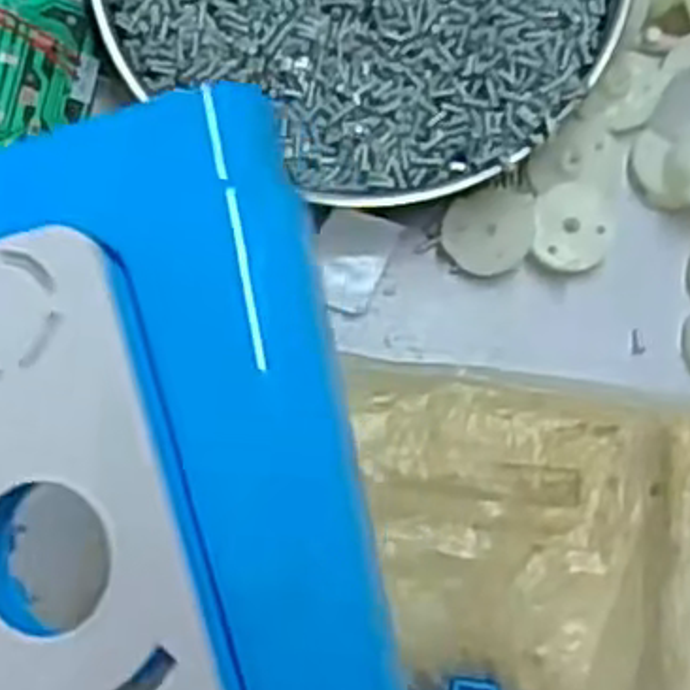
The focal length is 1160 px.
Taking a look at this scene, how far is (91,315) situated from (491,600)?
0.489 ft

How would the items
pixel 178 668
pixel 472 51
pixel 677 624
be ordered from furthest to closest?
1. pixel 472 51
2. pixel 677 624
3. pixel 178 668

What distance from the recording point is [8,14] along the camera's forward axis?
0.984 feet

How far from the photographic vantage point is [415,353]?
0.309 metres

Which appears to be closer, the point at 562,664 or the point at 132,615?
the point at 132,615

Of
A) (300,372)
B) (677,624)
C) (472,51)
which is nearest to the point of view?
(300,372)

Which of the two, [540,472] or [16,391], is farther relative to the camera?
[540,472]

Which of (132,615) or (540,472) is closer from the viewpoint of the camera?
(132,615)

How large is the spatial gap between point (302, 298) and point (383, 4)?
150mm

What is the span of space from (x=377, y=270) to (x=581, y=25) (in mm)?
79

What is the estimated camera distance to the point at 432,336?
0.311 metres

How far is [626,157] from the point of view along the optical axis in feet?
1.040

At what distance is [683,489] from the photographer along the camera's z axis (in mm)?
269

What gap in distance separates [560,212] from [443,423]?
0.071 metres

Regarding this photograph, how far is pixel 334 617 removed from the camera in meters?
0.163

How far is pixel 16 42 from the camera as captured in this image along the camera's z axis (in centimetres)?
30.0

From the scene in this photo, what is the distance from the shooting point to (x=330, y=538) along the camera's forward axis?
167 mm

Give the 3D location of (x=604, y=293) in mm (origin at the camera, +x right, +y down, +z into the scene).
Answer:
(68, -13, 314)

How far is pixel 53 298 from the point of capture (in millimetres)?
158

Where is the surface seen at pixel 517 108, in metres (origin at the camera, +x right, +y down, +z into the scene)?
(0.042, -0.057, 0.290)

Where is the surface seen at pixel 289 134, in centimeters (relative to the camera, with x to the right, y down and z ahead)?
(-1.4, -5.3, 29.7)

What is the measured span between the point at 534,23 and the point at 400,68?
0.034 m
